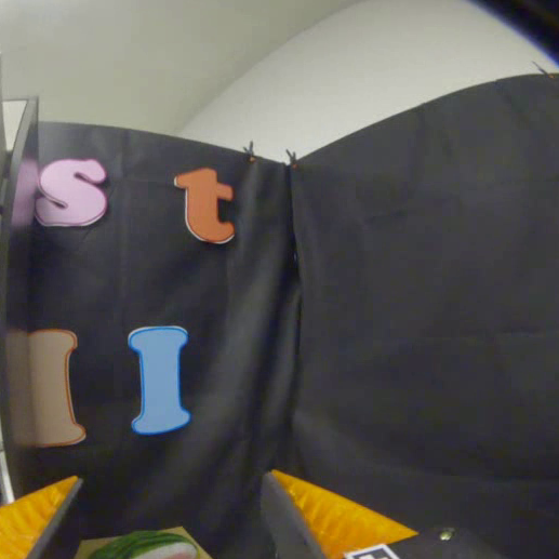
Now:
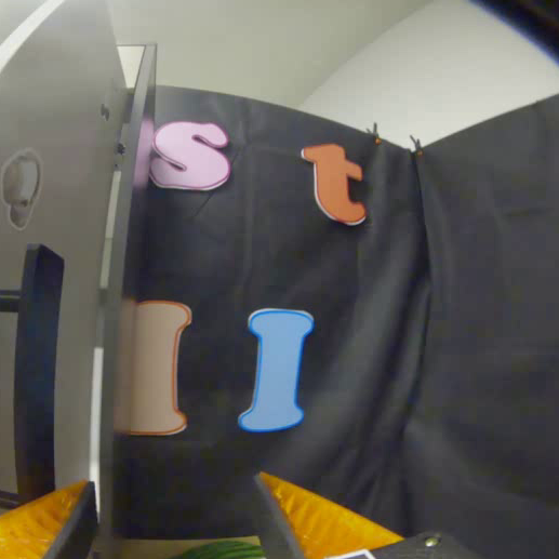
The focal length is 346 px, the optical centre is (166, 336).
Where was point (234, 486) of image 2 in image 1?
[138, 484]
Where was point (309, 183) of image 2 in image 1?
[181, 208]
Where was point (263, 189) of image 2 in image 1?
[137, 219]
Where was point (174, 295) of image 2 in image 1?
[60, 323]
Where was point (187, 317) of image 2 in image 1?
[74, 341]
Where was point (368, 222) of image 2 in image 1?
[236, 239]
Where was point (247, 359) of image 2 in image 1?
[131, 373]
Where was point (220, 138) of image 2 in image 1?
[99, 174]
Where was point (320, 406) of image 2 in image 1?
[205, 406]
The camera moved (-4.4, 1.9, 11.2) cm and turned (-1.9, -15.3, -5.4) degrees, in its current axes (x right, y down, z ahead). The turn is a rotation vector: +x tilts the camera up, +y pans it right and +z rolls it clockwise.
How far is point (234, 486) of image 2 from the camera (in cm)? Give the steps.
In image 1: (138, 484)
Lens distortion: too large to triangulate
Depth by eye ≈ 74.1 cm
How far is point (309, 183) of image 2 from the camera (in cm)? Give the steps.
In image 1: (181, 208)
Lens distortion: too large to triangulate
Depth by eye ≈ 73.4 cm
